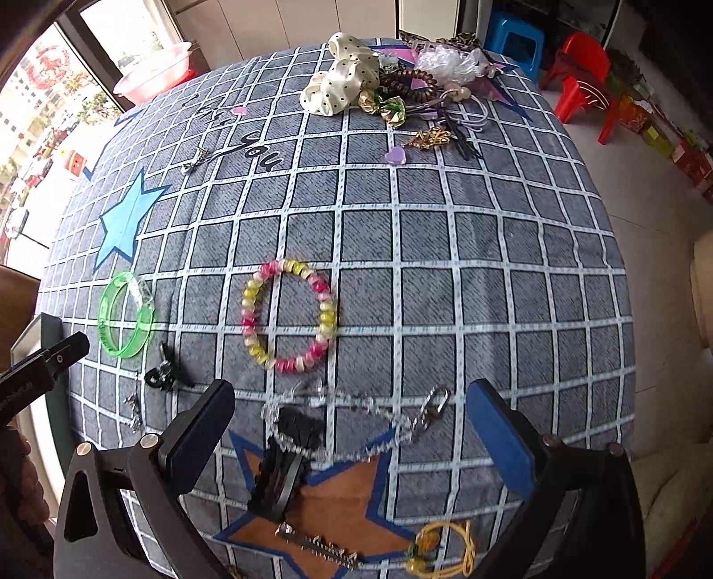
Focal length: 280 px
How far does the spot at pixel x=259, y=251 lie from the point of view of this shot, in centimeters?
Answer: 18.7 cm
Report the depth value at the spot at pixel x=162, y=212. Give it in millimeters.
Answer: 210 mm
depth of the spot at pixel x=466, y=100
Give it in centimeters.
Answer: 21.2 cm
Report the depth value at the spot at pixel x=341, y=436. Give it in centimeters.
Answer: 15.3 cm
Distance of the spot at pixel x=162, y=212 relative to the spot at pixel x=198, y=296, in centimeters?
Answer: 11.1 cm
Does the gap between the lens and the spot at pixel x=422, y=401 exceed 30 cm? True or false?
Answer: false
